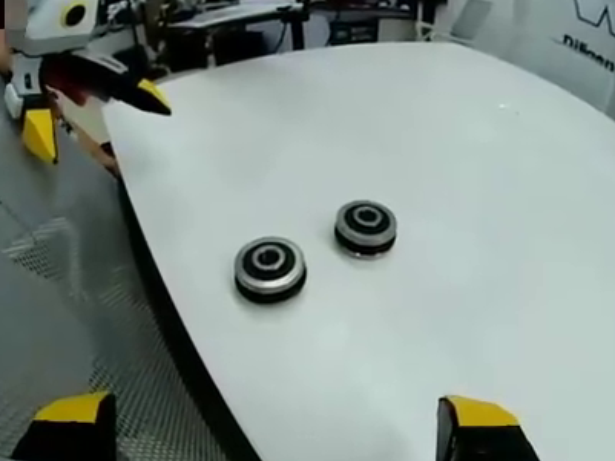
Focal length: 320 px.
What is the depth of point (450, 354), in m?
0.158
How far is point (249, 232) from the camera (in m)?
0.238
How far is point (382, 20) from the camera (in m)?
1.805
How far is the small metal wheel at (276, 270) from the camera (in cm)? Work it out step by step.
True size ≈ 4.2 cm
Opposite edges: (235, 270), (305, 270)
Size in the image = 305 - 235 = 70 px
Depth = focal length × true size / size in the image = 320 × 4.2 / 70 = 19.2 cm
